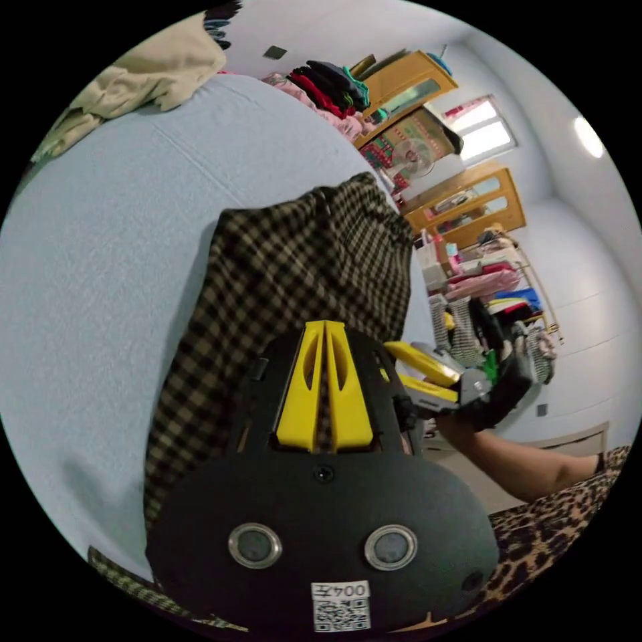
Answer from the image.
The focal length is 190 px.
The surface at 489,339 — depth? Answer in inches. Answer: 48.0 inches
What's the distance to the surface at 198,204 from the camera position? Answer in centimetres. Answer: 17.3 centimetres
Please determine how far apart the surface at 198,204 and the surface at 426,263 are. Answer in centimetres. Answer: 263.5 centimetres
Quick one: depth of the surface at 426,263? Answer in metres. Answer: 2.213 metres
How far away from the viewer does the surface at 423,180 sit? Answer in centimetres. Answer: 252.9 centimetres
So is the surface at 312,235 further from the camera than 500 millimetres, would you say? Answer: No
